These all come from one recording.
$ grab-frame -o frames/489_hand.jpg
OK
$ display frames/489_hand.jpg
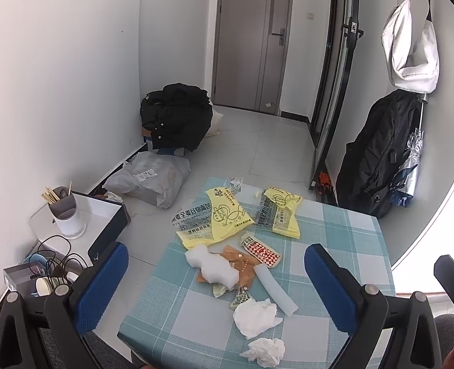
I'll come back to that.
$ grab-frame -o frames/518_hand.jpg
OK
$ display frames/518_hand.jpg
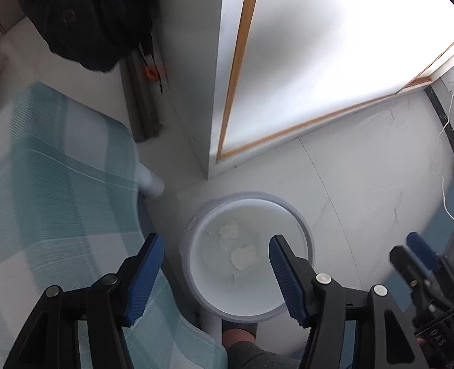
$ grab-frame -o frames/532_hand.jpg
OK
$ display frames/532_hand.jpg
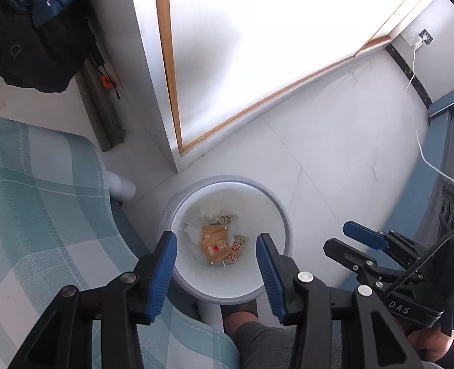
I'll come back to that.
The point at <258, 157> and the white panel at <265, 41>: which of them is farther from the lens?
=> That's the point at <258, 157>.
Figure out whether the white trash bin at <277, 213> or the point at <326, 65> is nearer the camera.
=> That would be the white trash bin at <277, 213>.
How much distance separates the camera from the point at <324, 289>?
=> 6.5 cm.
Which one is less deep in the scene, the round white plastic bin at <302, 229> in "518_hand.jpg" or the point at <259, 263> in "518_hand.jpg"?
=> That's the round white plastic bin at <302, 229> in "518_hand.jpg".
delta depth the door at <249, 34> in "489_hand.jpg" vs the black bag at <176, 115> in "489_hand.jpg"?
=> Around 87.8 cm, I think.
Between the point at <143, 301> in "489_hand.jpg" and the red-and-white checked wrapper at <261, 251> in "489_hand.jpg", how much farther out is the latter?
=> Depth difference is 9.1 cm.
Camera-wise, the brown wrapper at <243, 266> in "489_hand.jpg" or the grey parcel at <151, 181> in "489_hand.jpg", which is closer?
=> The brown wrapper, by the look of it.
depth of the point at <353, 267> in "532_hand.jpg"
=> 14.1 cm or so.
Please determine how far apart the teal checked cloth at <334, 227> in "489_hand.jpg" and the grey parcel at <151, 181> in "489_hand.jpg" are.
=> approx 80.6 cm
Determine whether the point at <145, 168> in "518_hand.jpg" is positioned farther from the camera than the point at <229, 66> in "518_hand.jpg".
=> Yes.
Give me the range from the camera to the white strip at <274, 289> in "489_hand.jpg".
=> Looks like 27.8 cm.
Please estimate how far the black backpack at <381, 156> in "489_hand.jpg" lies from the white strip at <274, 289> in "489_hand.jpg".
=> Around 48.2 cm.
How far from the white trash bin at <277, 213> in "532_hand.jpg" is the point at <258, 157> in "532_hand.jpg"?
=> approx 28.1 cm
